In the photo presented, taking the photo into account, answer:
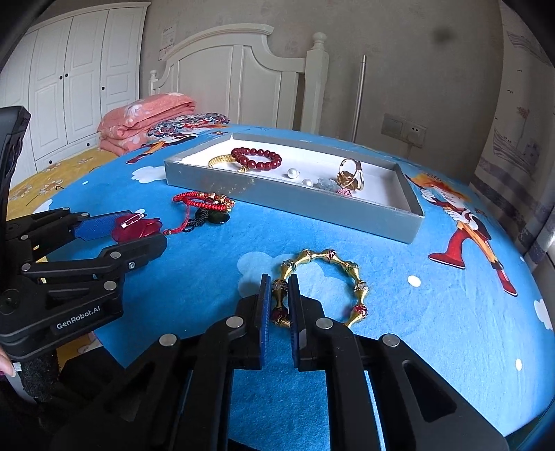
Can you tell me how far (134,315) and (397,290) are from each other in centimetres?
18.3

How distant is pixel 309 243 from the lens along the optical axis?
17.6 cm

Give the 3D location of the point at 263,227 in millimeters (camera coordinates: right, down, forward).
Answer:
(-14, -2, 189)

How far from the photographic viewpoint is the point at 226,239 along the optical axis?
6.81 inches

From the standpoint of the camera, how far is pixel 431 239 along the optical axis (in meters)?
0.19

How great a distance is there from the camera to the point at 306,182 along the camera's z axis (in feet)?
0.79

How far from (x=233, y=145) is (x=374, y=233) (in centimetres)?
27.8

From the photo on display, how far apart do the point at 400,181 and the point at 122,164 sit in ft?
1.57

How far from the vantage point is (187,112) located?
111.0 centimetres

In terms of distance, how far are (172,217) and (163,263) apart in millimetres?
63

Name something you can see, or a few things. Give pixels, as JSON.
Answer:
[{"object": "gold bead bracelet", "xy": [326, 278]}]

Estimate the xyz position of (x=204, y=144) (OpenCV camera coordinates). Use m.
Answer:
(-0.114, -0.130, 0.294)

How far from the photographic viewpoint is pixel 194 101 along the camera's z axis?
1.13 meters

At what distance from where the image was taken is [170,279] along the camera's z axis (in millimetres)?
133

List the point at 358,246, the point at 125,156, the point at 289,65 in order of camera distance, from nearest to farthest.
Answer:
the point at 358,246 < the point at 125,156 < the point at 289,65

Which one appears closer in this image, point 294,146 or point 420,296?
point 420,296

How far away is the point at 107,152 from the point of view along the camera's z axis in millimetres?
979

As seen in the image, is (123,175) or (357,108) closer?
(123,175)
